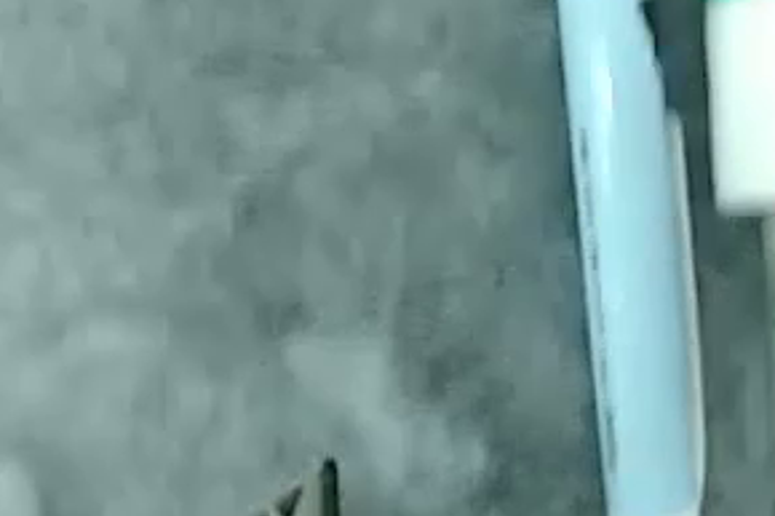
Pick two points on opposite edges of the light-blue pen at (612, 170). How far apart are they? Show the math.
Real span ≈ 1.3 cm
Endpoints: (571, 175), (683, 163)
Span in pixels = sqrt((683 - 571)^2 + (175 - 163)^2) = 113 px
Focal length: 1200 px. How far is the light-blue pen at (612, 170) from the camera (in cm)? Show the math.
Distance = focal length * real span / span in pixels = 1200 * 1.3 / 113 = 13.8 cm
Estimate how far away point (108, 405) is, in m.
0.13
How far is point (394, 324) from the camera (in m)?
0.14
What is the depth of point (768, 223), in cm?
13.9
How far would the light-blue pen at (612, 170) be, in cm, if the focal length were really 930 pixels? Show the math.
Distance = focal length * real span / span in pixels = 930 * 1.3 / 113 = 10.7 cm
